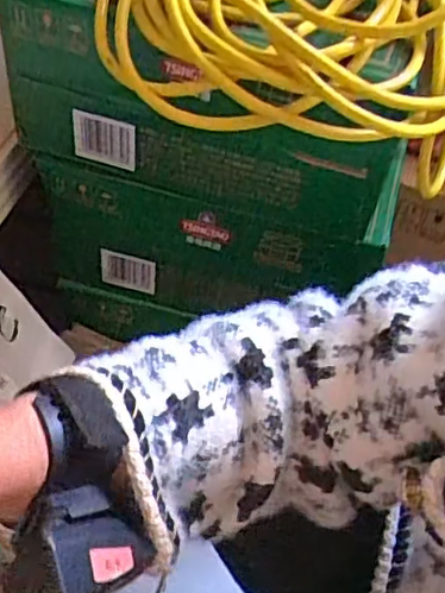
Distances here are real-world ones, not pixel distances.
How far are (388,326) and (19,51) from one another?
0.324m

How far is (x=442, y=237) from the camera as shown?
2.761ft

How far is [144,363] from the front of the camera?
32.0 centimetres

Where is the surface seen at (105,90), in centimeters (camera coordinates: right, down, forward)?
(-8.0, -13.6, 48.7)

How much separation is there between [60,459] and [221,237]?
0.988 ft

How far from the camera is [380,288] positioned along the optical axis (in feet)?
1.108

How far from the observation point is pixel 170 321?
0.626 metres

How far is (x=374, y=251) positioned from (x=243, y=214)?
98 millimetres

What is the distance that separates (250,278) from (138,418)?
0.287 m

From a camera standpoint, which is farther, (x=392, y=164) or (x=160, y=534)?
(x=392, y=164)

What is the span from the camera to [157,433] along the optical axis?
299 mm

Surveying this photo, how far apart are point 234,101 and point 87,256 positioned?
241 mm

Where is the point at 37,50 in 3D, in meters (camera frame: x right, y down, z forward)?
(-0.124, -0.161, 0.480)

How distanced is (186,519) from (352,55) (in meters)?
0.261

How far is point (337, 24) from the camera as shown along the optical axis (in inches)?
15.83

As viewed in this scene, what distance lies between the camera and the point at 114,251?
1.906 ft

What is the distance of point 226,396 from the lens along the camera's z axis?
32.7 cm

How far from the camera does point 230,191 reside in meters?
0.513

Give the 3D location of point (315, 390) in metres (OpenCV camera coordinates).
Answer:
(0.043, 0.045, 0.331)
